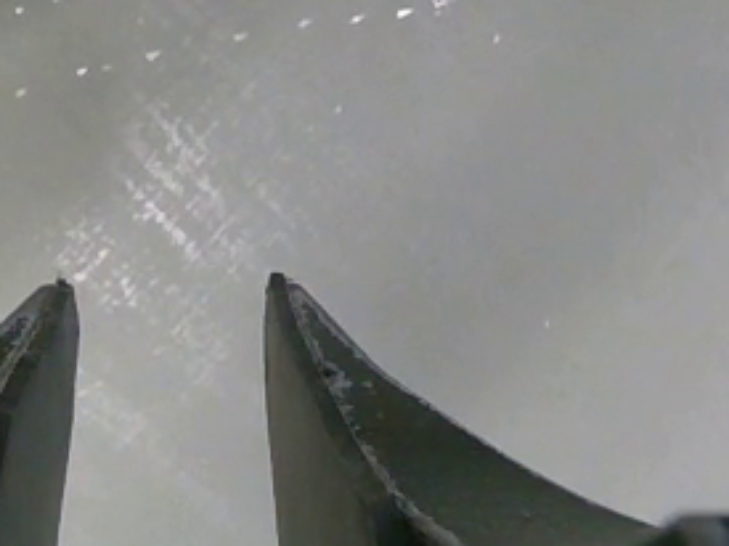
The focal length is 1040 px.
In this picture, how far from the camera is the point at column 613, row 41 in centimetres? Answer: 27
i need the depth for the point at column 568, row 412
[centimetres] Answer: 30
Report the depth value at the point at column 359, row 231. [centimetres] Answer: 26
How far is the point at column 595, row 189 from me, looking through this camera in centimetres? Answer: 28
